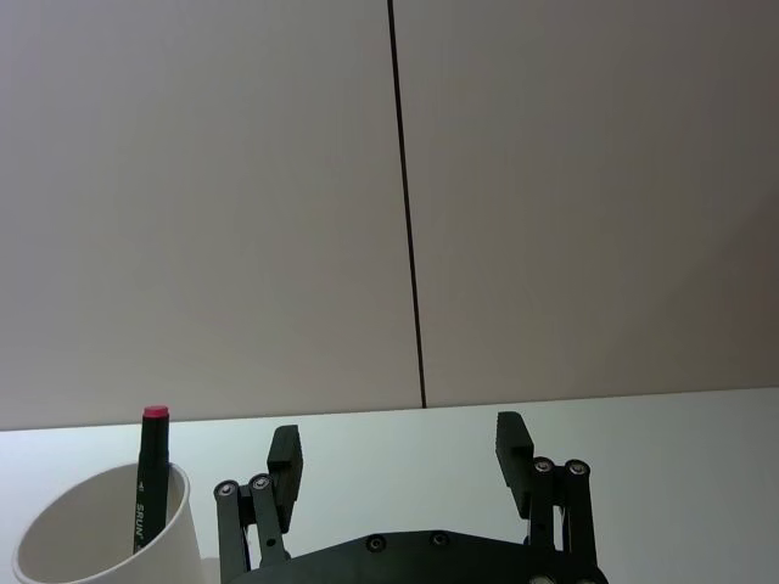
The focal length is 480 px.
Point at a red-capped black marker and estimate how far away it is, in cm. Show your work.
Position in the image: (149, 478)
Edge pixels: (138, 478), (167, 479)
Size in the image = √((167 - 138)² + (479 - 478)²) = 29 px
Actual size ≈ 1.7 cm
Depth = focal length · actual size / size in the image = 480 · 1.7 / 29 = 28.1 cm
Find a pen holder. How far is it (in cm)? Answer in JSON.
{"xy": [102, 537], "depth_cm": 30.5}
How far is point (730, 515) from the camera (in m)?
0.37
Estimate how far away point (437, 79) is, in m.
0.39
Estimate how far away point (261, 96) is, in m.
0.40
